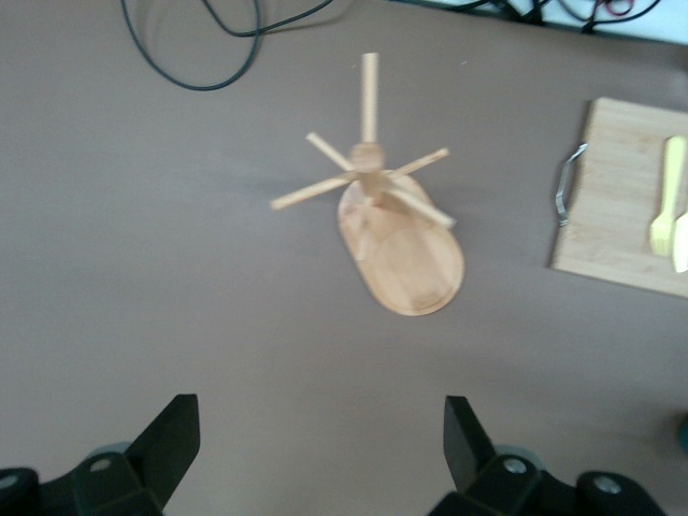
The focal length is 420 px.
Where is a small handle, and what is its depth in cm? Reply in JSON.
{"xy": [562, 212], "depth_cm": 58.0}
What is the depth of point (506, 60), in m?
0.582
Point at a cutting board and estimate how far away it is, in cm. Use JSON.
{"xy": [603, 244], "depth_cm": 56.8}
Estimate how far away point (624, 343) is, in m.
0.586
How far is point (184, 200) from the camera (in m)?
0.629
